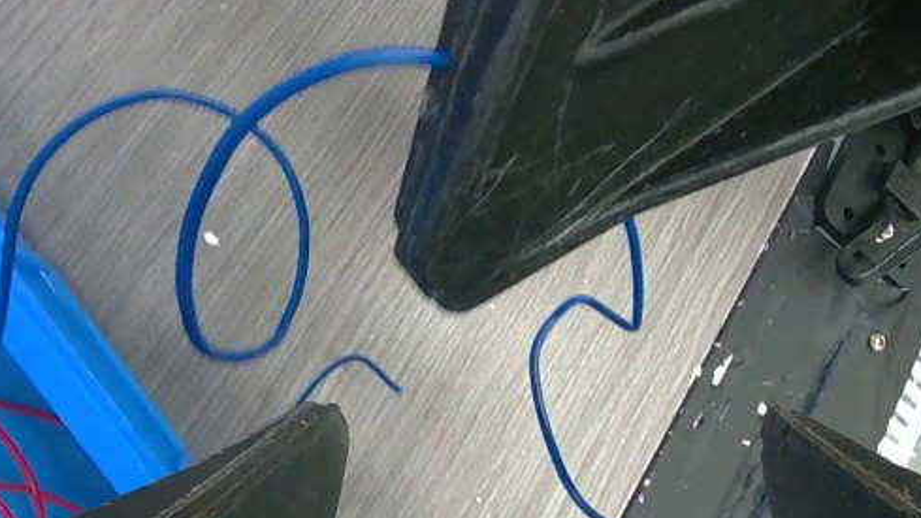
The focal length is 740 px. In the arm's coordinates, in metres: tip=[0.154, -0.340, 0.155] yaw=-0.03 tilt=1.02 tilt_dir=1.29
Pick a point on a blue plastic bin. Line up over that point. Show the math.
Blue plastic bin: pixel (112, 443)
Where the gripper would land: (418, 411)
Error right in the image ≈ -0.091 m
Error up in the image ≈ -0.007 m
Image right, in the arm's axes = (cos(yaw), sin(yaw)) = (cos(-0.03), sin(-0.03)) = (1.000, -0.030)
Image up, in the arm's axes = (-sin(yaw), cos(yaw)) = (0.030, 1.000)
Move = error right · image right + error up · image up = -0.091 · (1.000, -0.030) + (-0.007) · (0.030, 1.000) = (-0.091, -0.004) m
Goal = tip + move = (0.154, -0.340) + (-0.091, -0.004) = (0.063, -0.344) m
Distance to move = √((-0.091)² + (-0.004)²) = 0.091 m
Lined up to begin with (within 0.02 m)? 0.091 ≥ 0.02, so no
